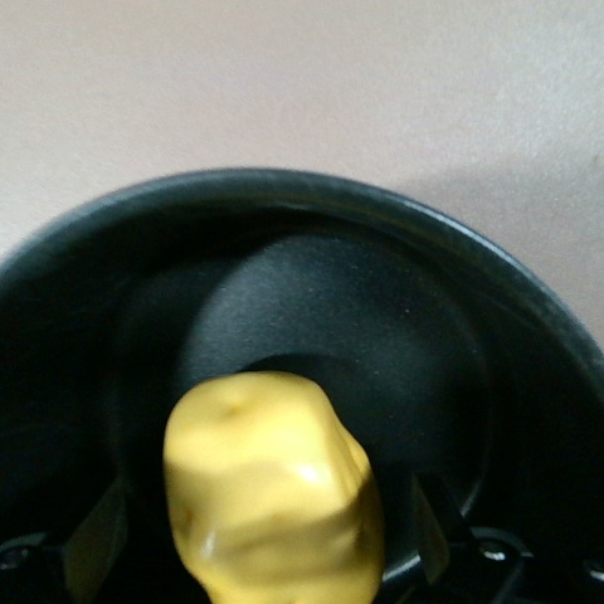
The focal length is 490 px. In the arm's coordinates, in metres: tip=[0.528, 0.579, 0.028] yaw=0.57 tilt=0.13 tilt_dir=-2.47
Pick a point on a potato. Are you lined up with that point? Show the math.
Potato: at (274, 497)
Where the gripper would land: (269, 481)
Error right in the picture: about 0.006 m
Error up in the picture: about 0.008 m (as if seen from straight overhead; perspective puts the point's pixel below the landing spot)
Picture right, in the arm's axes = (cos(yaw), sin(yaw)) = (cos(0.57), sin(0.57)) = (0.842, 0.540)
Picture up, in the arm's axes = (-sin(yaw), cos(yaw)) = (-0.540, 0.842)
Move = error right * picture right + error up * picture up = 0.006 * (0.842, 0.540) + 0.008 * (-0.540, 0.842) = (0.001, 0.010) m
New position = tip + move = (0.528, 0.579) + (0.001, 0.010) = (0.529, 0.589) m
Length of the move = sqrt(0.001^2 + 0.010^2) = 0.010 m
Lined up (within 0.02 m)? 0.010 < 0.02, so yes
